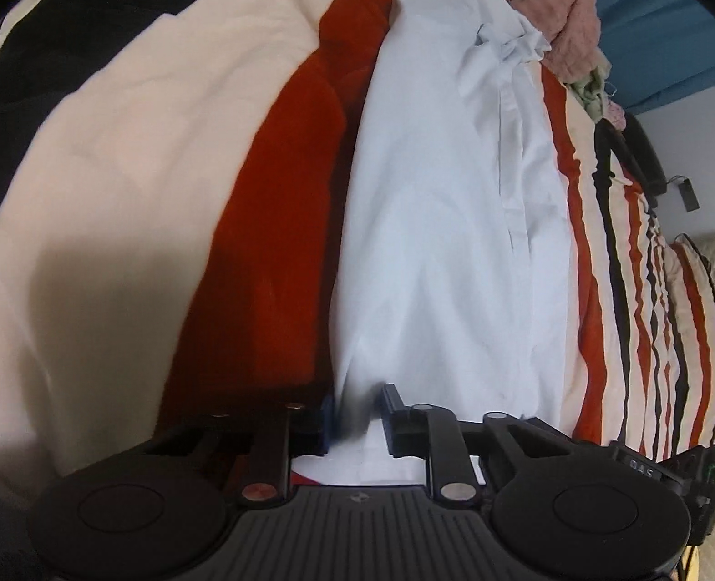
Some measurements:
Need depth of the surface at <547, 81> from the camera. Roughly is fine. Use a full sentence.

The surface at <547, 81> appears at a camera distance of 0.47 meters.

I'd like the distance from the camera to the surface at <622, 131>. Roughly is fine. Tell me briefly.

The camera depth at the surface at <622, 131> is 1.27 meters.

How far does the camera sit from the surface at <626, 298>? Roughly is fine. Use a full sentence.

Looking through the camera, the surface at <626, 298> is about 0.48 meters away.

